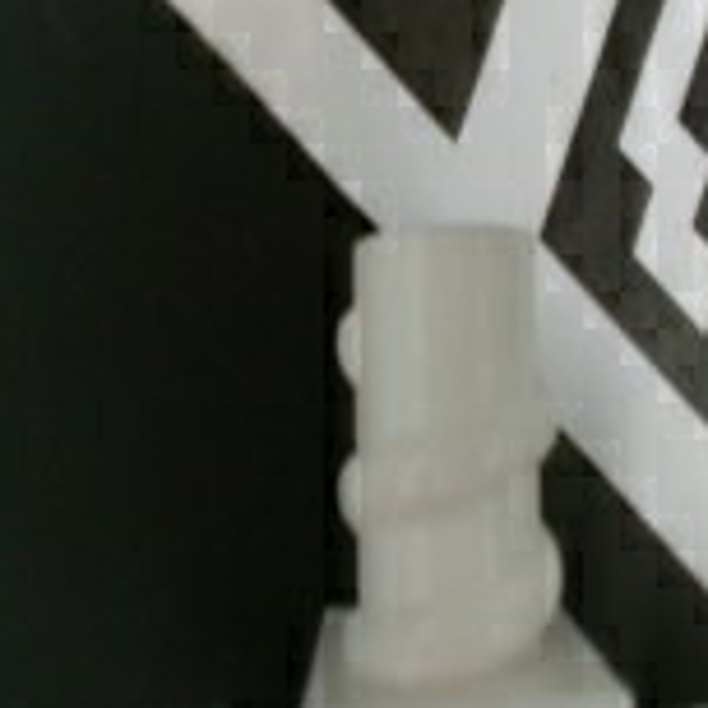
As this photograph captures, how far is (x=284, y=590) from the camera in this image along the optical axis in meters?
0.095

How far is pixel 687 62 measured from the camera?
9.8 centimetres

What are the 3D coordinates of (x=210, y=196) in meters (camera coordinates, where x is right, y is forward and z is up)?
(-0.018, 0.096, 0.011)

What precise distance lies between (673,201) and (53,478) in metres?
0.084

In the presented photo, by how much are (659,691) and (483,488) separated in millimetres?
48

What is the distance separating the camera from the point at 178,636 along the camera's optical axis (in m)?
0.095

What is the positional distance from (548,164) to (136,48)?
0.054m

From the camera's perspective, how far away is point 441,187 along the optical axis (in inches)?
3.78

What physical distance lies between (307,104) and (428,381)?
0.128 feet

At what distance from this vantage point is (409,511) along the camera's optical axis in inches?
2.52

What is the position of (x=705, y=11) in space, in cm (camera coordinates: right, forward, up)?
(4.8, 9.8, 2.7)

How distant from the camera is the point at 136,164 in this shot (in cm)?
9.5

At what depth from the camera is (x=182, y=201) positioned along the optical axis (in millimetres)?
95

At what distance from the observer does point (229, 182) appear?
0.096m

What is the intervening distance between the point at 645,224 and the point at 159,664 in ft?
0.236

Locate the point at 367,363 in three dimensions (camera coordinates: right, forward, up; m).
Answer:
(0.001, 0.068, 0.000)

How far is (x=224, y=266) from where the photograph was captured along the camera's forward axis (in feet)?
0.313
